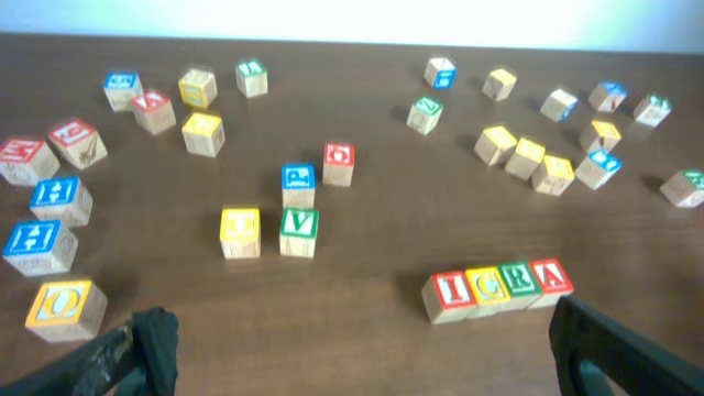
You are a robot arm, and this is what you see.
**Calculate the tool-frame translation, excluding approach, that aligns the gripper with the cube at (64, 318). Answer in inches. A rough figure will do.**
Move the gripper 7in left and 4in down.

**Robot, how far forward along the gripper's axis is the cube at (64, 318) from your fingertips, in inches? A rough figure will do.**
Roughly 4in.

